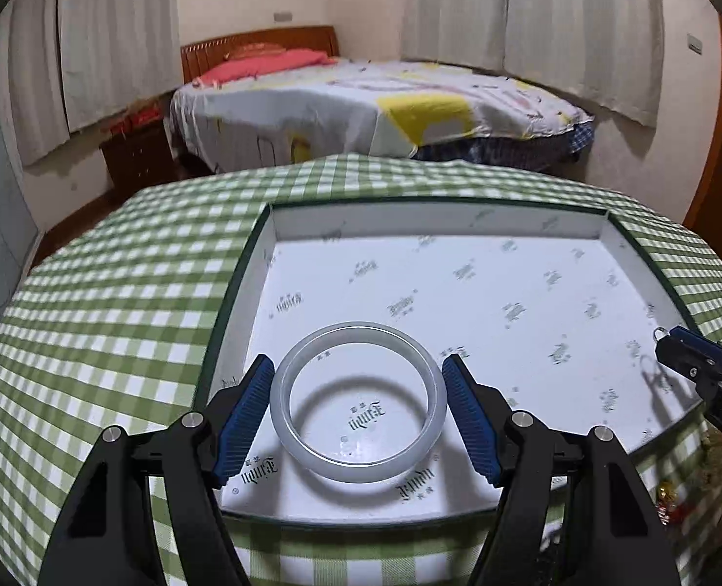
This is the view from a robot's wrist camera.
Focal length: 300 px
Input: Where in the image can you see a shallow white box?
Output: (436, 223)
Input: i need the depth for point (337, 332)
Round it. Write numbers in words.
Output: Thirteen centimetres
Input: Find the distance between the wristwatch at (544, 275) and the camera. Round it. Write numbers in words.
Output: No wristwatch in view
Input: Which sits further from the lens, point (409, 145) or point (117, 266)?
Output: Point (409, 145)
